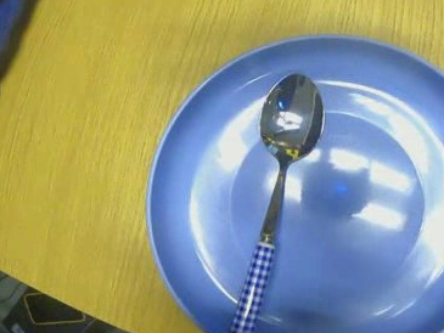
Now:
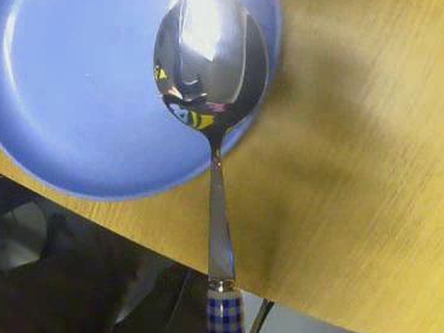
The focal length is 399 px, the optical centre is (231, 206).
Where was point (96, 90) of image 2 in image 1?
[329, 246]
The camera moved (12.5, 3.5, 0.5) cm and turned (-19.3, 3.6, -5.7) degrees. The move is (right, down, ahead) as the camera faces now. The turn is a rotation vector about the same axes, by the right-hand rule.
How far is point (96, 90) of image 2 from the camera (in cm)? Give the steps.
Same point in image 1: (329, 246)
Lens distortion: too large to triangulate
Estimated depth ≈ 22.2 cm
